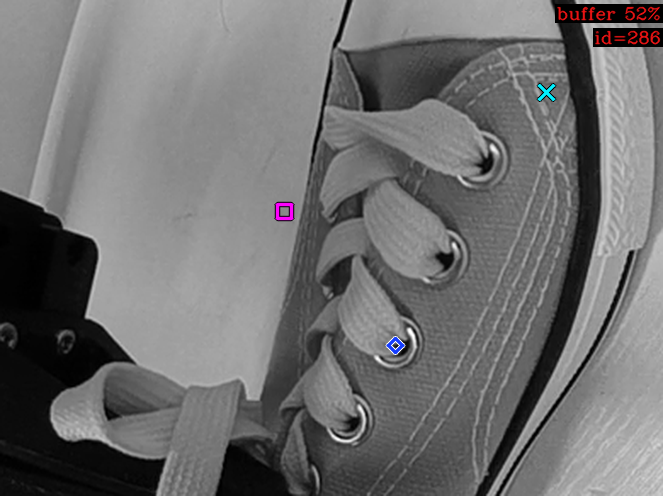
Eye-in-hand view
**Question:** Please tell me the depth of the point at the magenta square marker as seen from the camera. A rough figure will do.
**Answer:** about 8 in

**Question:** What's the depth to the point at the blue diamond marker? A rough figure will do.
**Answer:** about 4 in

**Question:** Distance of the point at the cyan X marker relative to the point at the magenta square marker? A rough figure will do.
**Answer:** about 5 in

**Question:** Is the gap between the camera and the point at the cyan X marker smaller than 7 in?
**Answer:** yes

